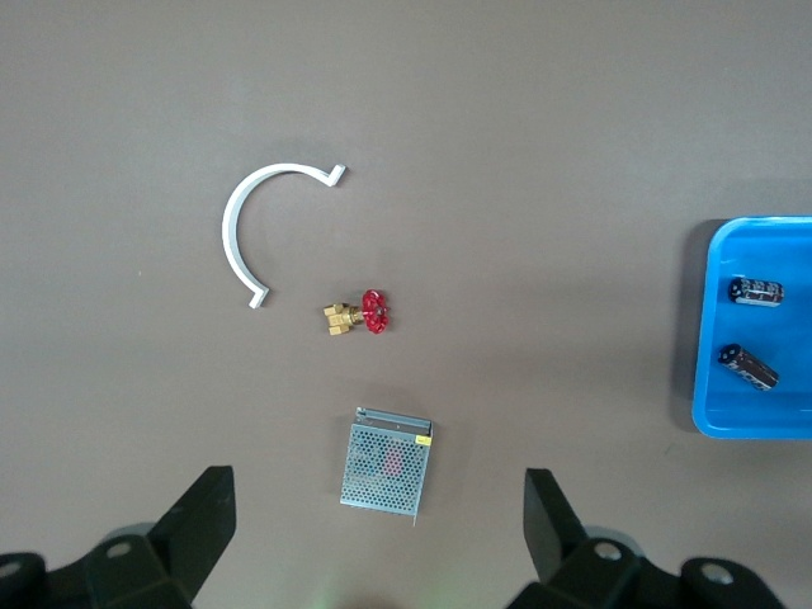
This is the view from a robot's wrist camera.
If only the left half of the picture were blacked out, would the electrolytic capacitor @ column 733, row 355 be mostly blacked out too?
Answer:
no
Which way, leftward or rightward in the camera's view, must the red-handled brass valve @ column 343, row 316 be slid to knock into the electrolytic capacitor @ column 733, row 355?
Answer:
rightward
